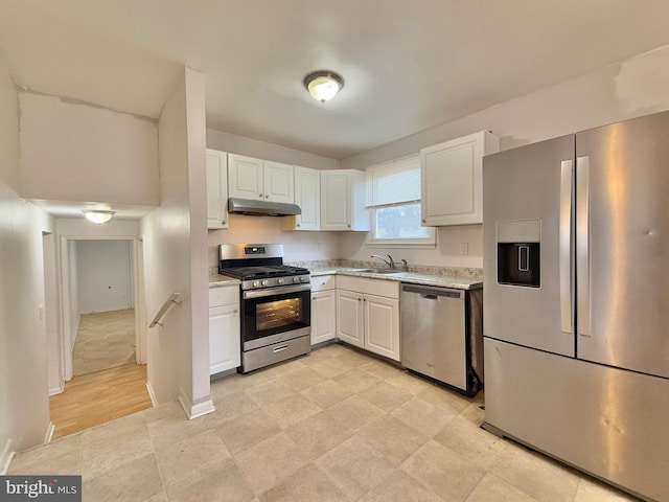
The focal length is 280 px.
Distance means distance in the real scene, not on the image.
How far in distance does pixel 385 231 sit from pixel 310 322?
1.52 m

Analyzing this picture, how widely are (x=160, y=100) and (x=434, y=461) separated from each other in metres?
3.35

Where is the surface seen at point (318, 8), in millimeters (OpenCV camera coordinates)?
(-87, -1294, 1506)

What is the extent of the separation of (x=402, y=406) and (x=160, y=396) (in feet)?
8.49

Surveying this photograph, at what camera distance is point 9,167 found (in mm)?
1884

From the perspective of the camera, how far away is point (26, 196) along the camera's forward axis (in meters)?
2.21

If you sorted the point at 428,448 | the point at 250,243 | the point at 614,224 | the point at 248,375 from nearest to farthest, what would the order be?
the point at 614,224, the point at 428,448, the point at 248,375, the point at 250,243

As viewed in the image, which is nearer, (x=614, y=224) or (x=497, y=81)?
(x=614, y=224)

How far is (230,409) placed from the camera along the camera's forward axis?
2154 mm

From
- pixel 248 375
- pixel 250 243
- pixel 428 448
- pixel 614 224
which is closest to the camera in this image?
pixel 614 224

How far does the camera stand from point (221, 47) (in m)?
1.80

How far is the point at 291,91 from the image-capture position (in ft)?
7.72

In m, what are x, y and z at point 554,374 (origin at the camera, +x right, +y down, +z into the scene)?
(1.25, 0.70, 1.60)

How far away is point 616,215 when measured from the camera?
1393 mm

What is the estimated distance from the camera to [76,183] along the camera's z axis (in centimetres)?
238

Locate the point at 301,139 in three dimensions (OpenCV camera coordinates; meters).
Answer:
(-0.40, -1.37, 3.46)

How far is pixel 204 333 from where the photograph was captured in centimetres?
206

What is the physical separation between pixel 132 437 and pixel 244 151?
288cm

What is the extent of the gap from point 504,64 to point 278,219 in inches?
106

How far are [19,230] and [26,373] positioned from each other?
43.1 inches

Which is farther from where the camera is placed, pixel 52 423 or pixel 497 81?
pixel 52 423

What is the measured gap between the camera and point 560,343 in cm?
157
